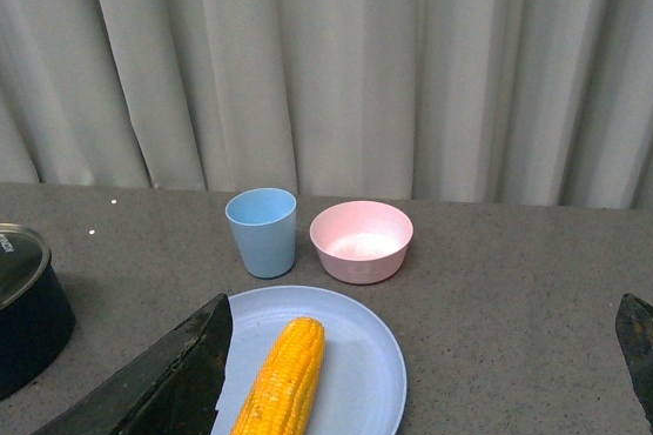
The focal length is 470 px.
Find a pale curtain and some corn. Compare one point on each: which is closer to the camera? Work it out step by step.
Pale curtain: pixel (389, 44), depth: about 58.0 cm
Corn: pixel (271, 400), depth: about 34.1 cm
Comparison: 34.1 < 58.0
Closer to the camera: corn
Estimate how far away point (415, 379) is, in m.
0.420
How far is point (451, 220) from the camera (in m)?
0.648
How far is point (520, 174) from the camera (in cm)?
69.2
